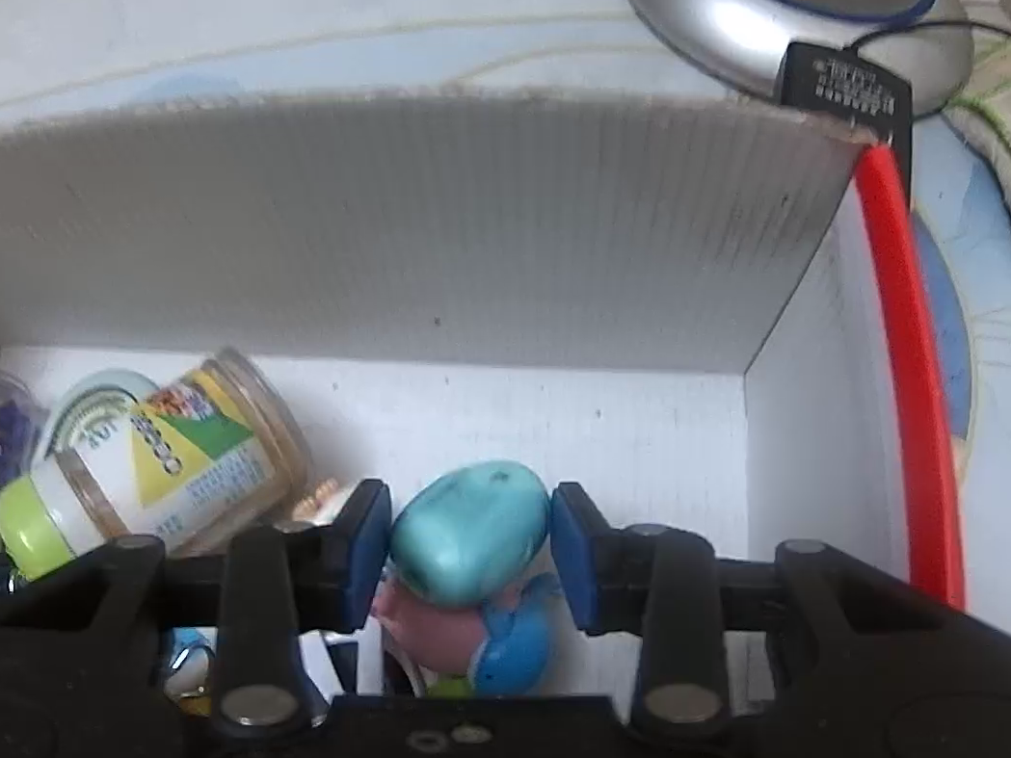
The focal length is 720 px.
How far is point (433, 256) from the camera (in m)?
0.18
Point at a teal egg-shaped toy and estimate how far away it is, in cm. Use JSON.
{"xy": [475, 527], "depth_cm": 13.1}
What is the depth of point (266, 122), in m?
0.14
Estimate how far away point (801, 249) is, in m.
0.16
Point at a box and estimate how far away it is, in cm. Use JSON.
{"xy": [668, 305], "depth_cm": 18.6}
